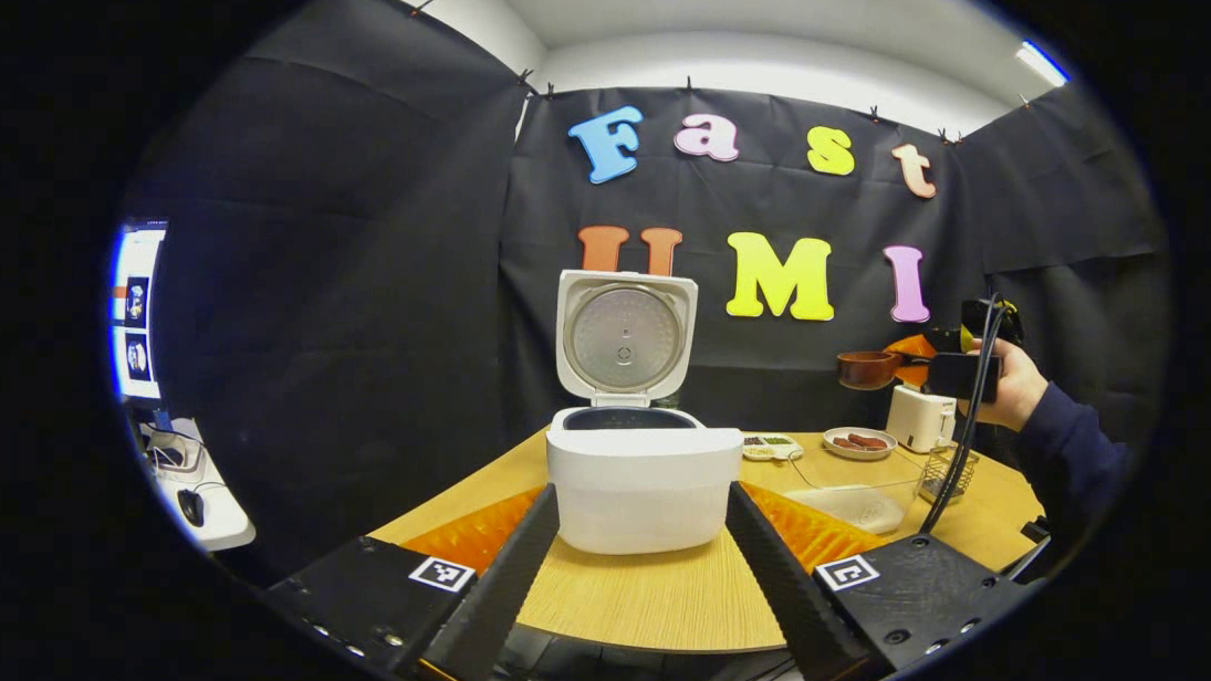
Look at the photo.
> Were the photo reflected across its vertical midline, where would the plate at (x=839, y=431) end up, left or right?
left
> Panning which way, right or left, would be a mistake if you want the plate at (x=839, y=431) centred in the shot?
left
